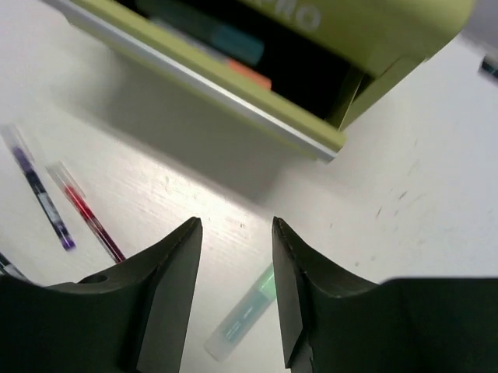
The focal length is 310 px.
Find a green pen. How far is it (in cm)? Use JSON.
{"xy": [244, 315], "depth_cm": 30.9}
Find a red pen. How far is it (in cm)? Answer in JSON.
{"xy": [57, 171], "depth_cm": 30.4}
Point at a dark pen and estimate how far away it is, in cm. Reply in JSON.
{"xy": [11, 136], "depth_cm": 30.3}
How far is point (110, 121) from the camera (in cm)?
32.7
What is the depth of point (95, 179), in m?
0.310
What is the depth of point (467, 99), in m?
0.442
